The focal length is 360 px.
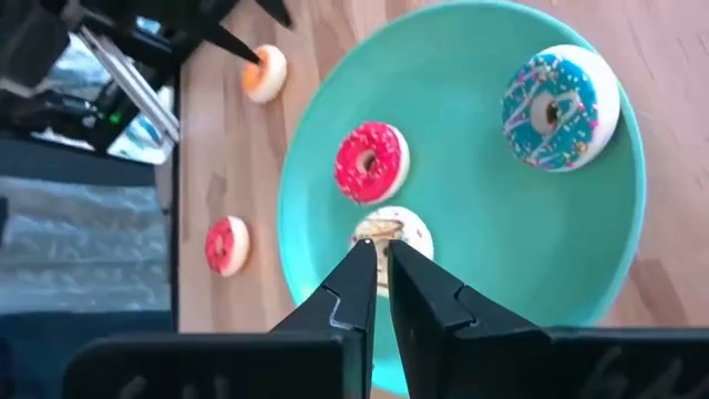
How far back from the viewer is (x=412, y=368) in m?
0.081

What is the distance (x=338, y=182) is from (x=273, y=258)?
9.9cm

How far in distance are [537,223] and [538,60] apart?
0.068 metres

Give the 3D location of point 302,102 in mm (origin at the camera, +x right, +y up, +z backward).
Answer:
(-39, 78, -290)

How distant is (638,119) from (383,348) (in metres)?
0.155

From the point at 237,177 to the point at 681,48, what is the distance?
307 mm

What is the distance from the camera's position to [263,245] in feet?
0.959

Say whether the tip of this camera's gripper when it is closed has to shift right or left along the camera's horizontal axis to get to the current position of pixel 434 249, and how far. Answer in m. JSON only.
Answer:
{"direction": "right", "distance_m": 0.033}

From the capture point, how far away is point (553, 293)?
15.0cm

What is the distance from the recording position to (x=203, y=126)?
39.7 centimetres

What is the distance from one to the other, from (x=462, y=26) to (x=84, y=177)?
2417 millimetres

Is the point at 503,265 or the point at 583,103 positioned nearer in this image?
the point at 583,103

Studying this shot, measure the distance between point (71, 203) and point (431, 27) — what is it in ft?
7.538

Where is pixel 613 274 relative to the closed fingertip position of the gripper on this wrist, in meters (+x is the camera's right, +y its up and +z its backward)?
(0.081, -0.008, -0.016)

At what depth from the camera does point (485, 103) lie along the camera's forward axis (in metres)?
0.184

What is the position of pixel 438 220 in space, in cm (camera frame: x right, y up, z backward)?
(4.6, -1.1, -19.2)

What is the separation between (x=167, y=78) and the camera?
460mm

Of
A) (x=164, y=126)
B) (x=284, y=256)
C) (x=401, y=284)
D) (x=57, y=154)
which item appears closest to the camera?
(x=401, y=284)

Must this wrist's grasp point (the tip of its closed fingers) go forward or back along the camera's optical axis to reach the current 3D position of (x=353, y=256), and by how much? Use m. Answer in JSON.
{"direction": "back", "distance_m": 0.018}

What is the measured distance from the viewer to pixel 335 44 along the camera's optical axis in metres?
0.277

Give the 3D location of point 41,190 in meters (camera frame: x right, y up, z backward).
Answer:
(-1.591, 0.049, -1.833)

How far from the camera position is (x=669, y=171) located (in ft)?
0.450

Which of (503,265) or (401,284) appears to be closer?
(401,284)

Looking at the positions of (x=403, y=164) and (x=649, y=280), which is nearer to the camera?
(x=649, y=280)

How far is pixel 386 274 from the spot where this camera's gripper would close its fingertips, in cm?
8.5

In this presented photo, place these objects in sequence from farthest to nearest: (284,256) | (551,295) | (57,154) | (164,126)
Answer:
1. (57,154)
2. (164,126)
3. (284,256)
4. (551,295)

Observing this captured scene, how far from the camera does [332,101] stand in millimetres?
236
